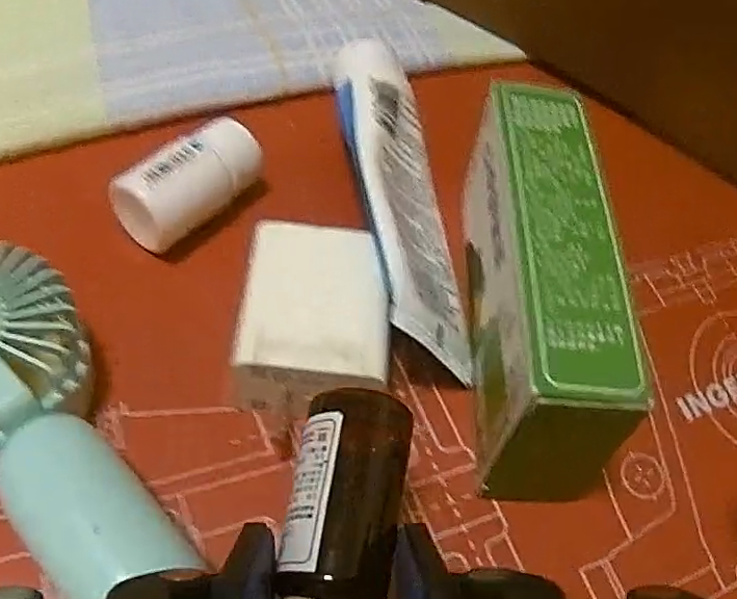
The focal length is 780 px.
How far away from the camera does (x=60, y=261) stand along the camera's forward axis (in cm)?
24.1

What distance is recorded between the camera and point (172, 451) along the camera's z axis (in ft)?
0.68

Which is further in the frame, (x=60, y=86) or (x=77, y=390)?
(x=60, y=86)

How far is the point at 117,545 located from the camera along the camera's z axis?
161 mm

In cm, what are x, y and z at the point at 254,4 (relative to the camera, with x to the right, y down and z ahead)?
(-5.1, -13.4, 33.1)

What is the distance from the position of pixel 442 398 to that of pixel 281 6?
0.20 m

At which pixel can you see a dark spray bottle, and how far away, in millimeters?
[349,493], 143 millimeters

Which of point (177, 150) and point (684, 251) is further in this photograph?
point (684, 251)

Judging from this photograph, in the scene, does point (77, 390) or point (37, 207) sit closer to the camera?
point (77, 390)

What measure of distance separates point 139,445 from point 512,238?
0.12m

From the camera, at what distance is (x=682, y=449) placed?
0.744ft

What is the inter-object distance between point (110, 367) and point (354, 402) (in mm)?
96

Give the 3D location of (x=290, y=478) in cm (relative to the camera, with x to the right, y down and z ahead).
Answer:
(-2.1, 4.8, 20.6)

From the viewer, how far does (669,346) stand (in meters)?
0.25

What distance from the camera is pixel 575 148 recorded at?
0.719 feet

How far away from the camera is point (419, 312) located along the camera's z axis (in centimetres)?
21.1

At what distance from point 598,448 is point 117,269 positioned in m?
0.16

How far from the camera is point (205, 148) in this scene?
0.24 m
